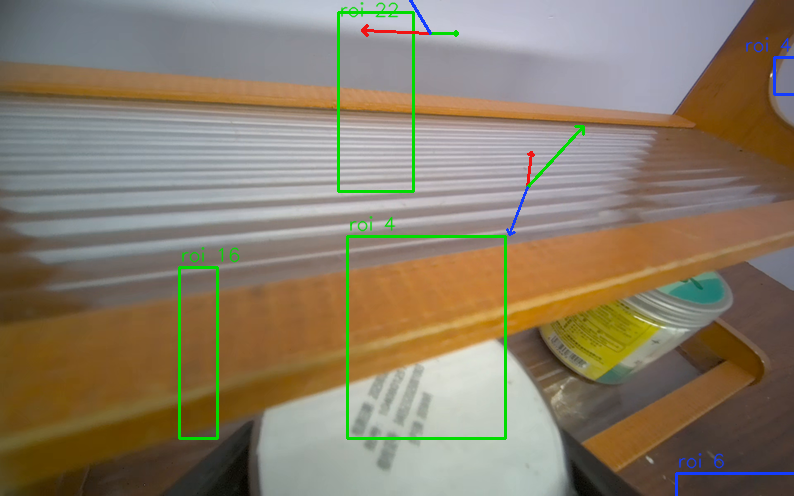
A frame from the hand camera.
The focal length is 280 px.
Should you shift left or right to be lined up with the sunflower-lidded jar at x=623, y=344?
right
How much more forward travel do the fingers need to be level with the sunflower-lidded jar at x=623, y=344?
8.4 cm
